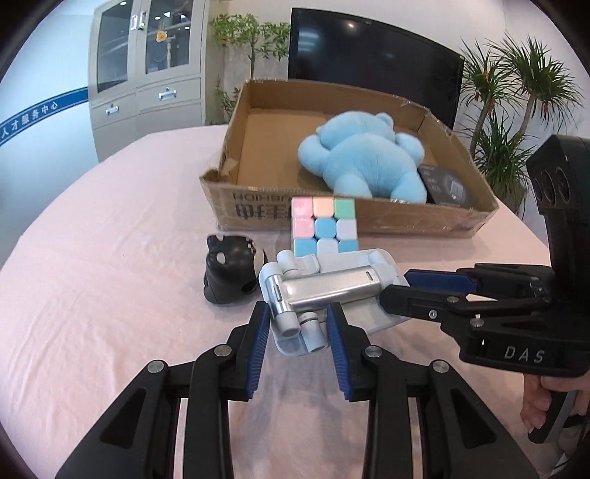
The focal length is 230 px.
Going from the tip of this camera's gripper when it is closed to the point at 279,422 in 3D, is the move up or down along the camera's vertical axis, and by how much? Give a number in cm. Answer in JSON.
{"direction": "down", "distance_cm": 8.5}

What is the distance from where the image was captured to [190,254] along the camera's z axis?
0.242m

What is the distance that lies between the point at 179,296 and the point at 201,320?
38 mm

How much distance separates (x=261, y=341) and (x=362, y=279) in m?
0.074

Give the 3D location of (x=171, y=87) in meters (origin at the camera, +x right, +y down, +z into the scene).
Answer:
(-0.640, -0.831, 0.827)

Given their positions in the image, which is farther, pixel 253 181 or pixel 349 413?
pixel 253 181

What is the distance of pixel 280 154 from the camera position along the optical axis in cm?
35.5

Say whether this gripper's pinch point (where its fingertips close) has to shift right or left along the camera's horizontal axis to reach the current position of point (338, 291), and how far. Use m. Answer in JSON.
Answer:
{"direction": "right", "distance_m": 0.025}

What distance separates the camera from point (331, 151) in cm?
27.9

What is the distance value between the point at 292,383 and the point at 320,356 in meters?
0.032

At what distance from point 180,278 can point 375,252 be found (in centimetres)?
18.7

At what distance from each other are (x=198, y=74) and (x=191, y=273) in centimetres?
113.3

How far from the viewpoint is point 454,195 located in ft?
0.891

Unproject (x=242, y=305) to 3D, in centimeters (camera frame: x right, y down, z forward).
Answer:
(-4.8, 5.2, 19.7)

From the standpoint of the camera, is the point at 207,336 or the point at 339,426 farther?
the point at 207,336

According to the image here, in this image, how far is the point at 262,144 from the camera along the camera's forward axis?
36.7 centimetres

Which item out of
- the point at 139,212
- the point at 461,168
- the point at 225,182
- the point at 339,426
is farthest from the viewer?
the point at 461,168

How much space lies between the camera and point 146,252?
0.237m

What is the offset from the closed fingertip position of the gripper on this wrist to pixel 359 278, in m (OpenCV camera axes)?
(0.040, -0.016, 0.005)

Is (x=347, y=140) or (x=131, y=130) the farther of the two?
(x=131, y=130)

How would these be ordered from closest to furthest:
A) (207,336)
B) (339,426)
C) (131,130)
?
(339,426), (207,336), (131,130)

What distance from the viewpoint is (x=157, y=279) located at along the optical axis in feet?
0.685

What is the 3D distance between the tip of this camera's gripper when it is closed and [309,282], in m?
0.018

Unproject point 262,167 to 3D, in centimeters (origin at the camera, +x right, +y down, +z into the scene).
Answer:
(-5.1, -12.4, 33.5)

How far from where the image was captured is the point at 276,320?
11.6 centimetres

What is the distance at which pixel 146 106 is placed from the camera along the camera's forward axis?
0.865 m

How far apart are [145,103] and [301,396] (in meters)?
1.413
